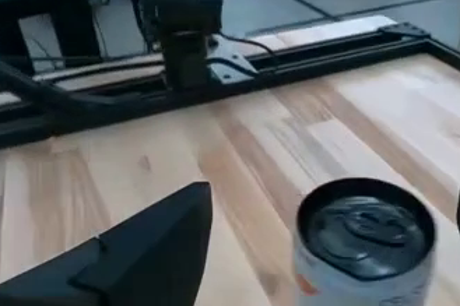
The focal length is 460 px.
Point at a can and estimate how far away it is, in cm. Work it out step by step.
Location: (362, 277)
Edges: (296, 275), (430, 278)
Size in the image = √((430 − 296)² + (278 − 275)²) = 134 px
Actual size ≈ 4.9 cm
Distance = focal length × actual size ÷ size in the image = 460 × 4.9 ÷ 134 = 16.8 cm
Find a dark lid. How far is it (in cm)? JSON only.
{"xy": [369, 225], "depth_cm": 16.9}
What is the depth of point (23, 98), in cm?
48.1
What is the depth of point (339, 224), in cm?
17.1
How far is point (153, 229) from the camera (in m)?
0.08
